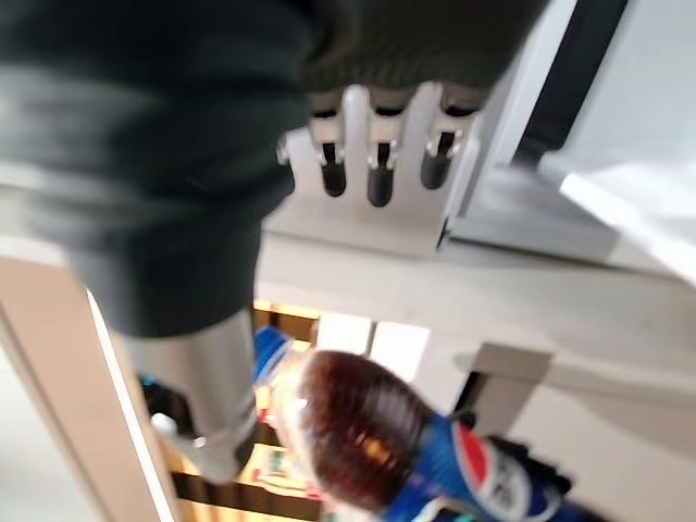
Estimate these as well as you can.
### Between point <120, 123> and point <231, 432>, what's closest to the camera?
Point <120, 123> is in front.

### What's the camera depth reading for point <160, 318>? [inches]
2.5 inches from the camera.

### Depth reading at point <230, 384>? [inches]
Roughly 3.2 inches from the viewpoint.

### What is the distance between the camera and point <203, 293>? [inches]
Looks like 2.5 inches.

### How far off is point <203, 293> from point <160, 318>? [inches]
roughly 0.4 inches

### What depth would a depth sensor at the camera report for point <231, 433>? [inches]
3.6 inches from the camera.

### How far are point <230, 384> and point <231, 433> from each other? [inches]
approx 0.8 inches

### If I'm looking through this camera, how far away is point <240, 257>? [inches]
2.5 inches.

